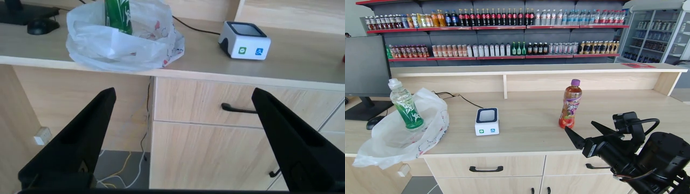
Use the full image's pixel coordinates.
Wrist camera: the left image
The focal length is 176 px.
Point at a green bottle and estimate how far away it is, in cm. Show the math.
Position in the image: (117, 15)
Edges: (105, 18), (130, 17)
Span in pixels = √((130 − 105)² + (18 − 17)²) = 25 px
Real span ≈ 5.6 cm
Depth = focal length × real span / span in pixels = 176 × 5.6 / 25 = 39.4 cm
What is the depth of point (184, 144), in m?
0.474
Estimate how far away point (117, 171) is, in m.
1.099
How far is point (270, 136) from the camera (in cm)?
10.6
